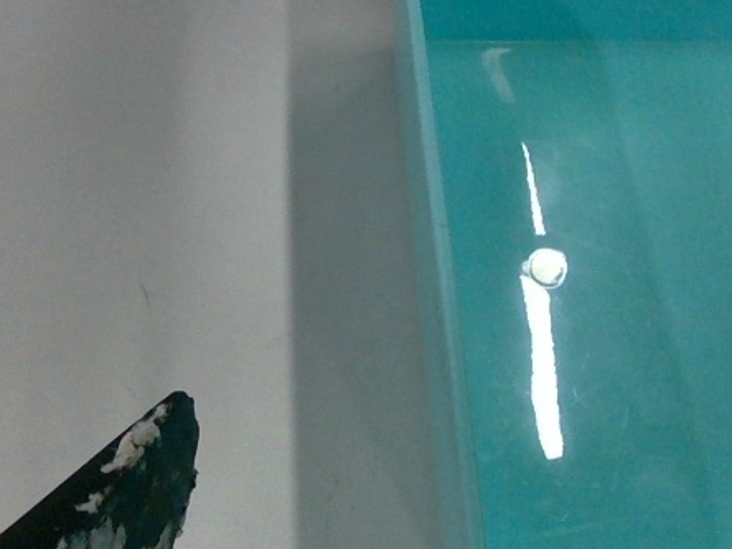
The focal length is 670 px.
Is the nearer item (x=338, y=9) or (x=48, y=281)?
(x=48, y=281)

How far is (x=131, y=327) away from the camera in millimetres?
237

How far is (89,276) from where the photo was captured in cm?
24.4

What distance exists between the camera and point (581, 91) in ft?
0.919

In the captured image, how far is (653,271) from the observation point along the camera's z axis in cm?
25.5

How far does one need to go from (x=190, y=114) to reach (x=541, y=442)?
7.24 inches

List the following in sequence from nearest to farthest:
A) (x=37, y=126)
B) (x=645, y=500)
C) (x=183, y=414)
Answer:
(x=183, y=414) < (x=645, y=500) < (x=37, y=126)

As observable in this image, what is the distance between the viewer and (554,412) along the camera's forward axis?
22.5 centimetres

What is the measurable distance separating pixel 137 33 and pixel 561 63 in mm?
181

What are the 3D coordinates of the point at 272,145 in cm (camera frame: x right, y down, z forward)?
(-3.7, -5.1, 26.8)

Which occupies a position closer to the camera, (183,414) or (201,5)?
(183,414)

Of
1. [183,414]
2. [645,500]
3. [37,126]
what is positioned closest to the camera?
[183,414]

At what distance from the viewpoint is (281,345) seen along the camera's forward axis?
23.7 centimetres

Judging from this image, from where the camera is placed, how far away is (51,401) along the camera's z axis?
226 millimetres

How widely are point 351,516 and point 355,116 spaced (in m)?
0.155

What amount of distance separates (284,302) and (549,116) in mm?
136

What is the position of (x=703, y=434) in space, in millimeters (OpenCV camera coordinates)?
(117, 56, 224)

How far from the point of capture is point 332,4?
0.977ft

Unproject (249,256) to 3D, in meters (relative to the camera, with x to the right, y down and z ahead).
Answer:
(-0.042, -0.007, 0.249)

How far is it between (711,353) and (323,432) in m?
0.145

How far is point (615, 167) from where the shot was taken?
27.0cm

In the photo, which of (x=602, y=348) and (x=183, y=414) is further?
(x=602, y=348)

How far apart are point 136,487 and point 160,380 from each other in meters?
0.154
